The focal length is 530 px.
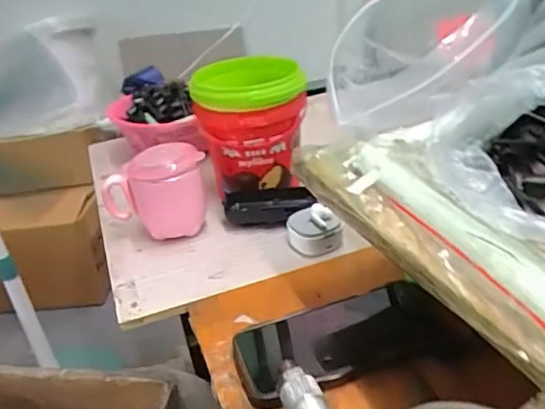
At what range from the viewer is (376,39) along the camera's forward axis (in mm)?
636

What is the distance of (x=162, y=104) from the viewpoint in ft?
2.60

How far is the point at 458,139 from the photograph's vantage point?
35.1 centimetres

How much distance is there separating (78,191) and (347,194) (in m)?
1.44

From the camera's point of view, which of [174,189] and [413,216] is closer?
[413,216]

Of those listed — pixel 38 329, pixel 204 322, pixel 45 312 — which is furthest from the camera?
pixel 45 312

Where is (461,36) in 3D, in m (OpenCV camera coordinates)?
(0.166, -0.147, 0.470)

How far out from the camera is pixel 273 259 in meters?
0.56

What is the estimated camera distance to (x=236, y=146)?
2.007ft

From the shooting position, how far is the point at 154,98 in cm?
80.7

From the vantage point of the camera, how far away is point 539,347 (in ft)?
0.76

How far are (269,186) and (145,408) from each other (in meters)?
0.43

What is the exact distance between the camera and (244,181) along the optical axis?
0.64 metres

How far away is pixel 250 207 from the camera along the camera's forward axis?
2.101 ft

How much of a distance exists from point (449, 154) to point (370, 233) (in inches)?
2.89

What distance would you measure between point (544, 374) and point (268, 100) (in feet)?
1.39

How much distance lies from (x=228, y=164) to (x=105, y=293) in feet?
3.78

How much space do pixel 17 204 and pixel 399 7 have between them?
1506 millimetres

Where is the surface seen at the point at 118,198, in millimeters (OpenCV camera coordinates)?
(-178, -7, 620)

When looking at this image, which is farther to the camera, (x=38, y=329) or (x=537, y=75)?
(x=38, y=329)

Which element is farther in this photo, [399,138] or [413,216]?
[399,138]

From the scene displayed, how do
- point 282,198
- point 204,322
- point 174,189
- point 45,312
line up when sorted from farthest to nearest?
point 45,312 > point 282,198 > point 174,189 > point 204,322

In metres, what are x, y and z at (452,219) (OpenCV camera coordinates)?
(0.105, 0.008, 0.311)
